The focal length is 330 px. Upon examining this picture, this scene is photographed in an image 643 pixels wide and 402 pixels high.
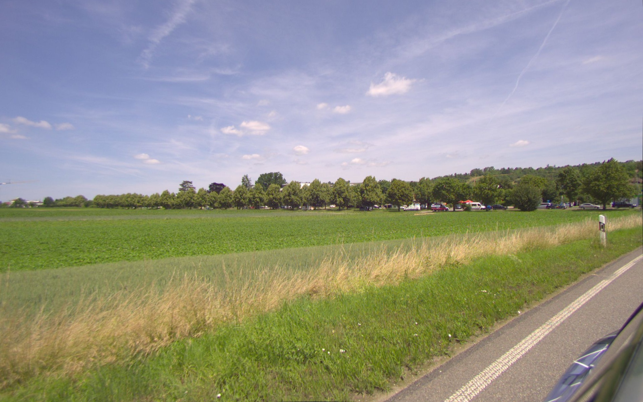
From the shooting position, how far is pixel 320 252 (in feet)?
48.4

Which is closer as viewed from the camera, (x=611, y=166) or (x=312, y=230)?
(x=312, y=230)

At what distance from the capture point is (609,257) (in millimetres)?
7922

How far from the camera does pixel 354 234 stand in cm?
2753

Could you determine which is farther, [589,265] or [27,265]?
[27,265]

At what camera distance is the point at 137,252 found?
17195 mm

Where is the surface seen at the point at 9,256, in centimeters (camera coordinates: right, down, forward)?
(-1484, 276, 1604)

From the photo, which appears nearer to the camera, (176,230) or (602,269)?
(602,269)

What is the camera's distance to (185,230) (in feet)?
108

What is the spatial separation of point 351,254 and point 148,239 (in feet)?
56.9

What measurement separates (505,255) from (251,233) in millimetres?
22630

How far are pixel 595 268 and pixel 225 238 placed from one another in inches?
878

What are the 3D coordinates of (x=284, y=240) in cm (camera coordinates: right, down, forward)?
(-224, 287, 2304)

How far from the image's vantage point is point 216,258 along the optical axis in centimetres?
1362

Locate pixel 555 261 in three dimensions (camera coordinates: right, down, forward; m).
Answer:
(5.07, 1.33, 7.08)

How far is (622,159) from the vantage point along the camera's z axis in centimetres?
7271

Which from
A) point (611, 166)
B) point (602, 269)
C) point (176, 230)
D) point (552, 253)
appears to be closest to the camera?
point (602, 269)

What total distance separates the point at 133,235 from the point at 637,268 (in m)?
28.9

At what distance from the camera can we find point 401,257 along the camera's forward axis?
42.6ft

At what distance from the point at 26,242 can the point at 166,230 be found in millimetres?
12135

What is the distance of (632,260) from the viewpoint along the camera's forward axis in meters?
7.93

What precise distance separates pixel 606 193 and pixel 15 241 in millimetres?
97652

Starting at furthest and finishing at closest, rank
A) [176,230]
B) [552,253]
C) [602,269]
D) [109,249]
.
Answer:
[176,230]
[109,249]
[552,253]
[602,269]
